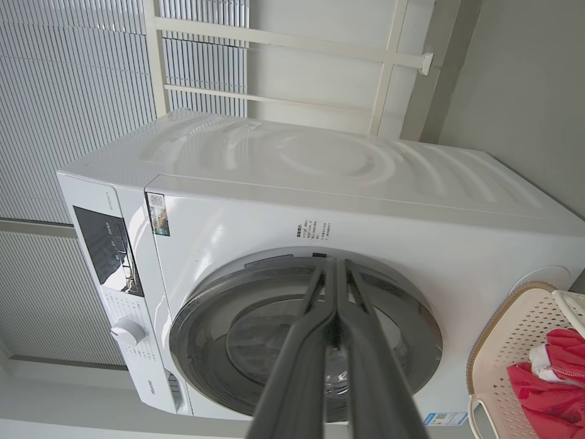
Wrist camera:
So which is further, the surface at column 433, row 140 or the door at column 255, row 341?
The surface at column 433, row 140
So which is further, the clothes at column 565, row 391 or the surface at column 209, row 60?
The surface at column 209, row 60
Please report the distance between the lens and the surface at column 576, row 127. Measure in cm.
Roughly 50.3 cm
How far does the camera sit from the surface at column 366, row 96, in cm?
Roughly 128.9 cm
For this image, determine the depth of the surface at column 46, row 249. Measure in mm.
Roughly 1800 mm
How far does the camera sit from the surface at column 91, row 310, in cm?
Roughly 200.2 cm
